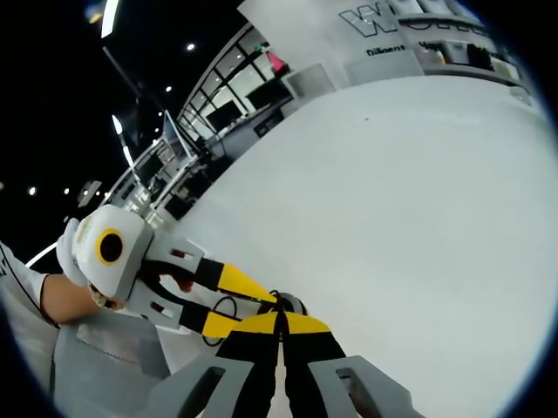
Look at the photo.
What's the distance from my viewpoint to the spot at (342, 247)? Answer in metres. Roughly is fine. 0.17m from the camera.
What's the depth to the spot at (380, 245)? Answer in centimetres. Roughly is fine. Maybe 15cm.
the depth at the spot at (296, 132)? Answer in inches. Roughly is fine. Depth: 21in.
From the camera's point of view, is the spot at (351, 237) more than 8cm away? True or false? True
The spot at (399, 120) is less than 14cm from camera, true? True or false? False
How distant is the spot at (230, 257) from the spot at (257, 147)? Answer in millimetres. About 508mm.
